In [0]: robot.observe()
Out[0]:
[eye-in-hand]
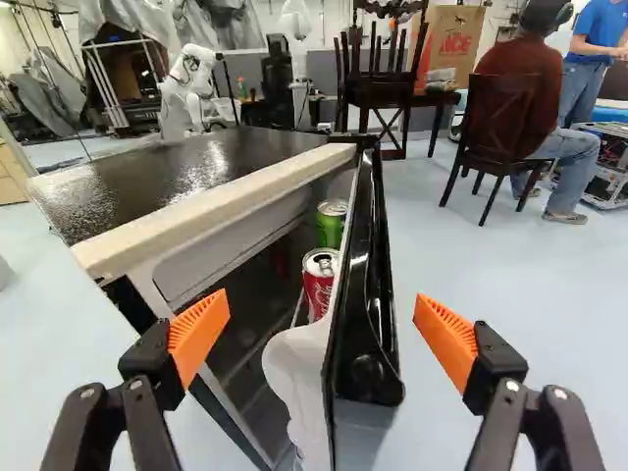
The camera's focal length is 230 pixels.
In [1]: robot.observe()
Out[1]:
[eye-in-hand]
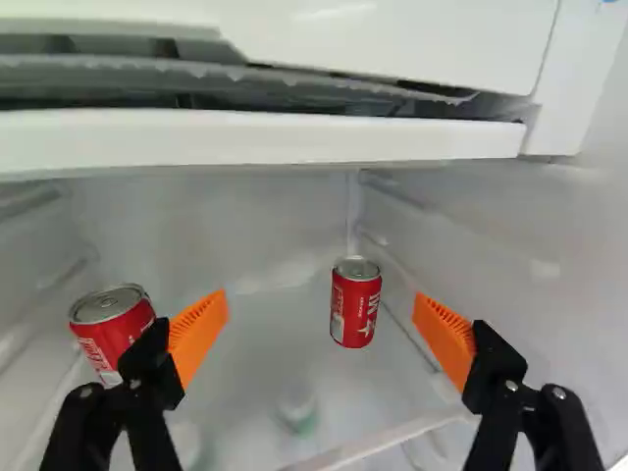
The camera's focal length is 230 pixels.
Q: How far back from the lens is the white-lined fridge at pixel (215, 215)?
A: 34 centimeters
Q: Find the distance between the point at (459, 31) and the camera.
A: 8 centimeters
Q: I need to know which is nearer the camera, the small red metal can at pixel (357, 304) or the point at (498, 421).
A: the point at (498, 421)
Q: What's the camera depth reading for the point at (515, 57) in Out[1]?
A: 9 centimeters
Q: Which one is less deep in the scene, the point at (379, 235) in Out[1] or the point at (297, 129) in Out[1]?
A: the point at (297, 129) in Out[1]
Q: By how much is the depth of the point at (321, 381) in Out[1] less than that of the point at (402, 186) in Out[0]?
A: 200 centimeters
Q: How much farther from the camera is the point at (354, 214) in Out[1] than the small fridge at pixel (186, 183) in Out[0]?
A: 9 centimeters
